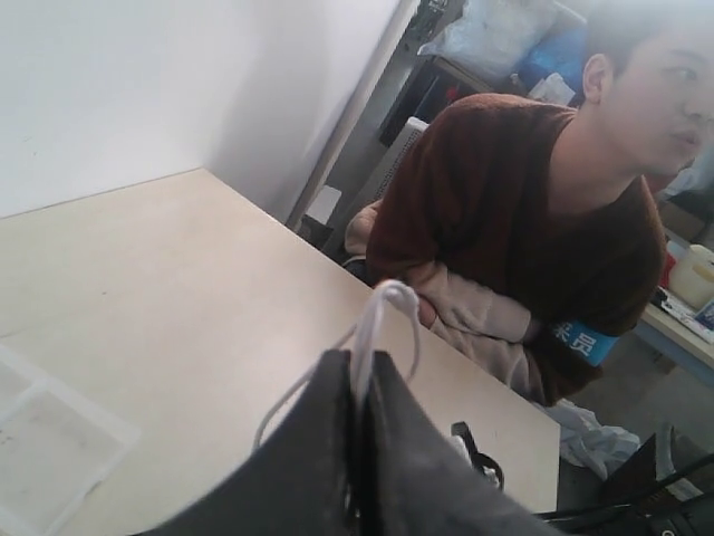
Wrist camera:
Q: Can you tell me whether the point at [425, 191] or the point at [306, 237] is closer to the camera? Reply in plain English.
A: The nearer one is the point at [425, 191].
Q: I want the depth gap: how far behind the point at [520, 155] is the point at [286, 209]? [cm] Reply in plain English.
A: Approximately 65.2 cm.
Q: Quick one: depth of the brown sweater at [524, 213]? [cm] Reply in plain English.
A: Around 77.3 cm.
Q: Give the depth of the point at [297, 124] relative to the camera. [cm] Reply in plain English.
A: Maybe 113.8 cm.
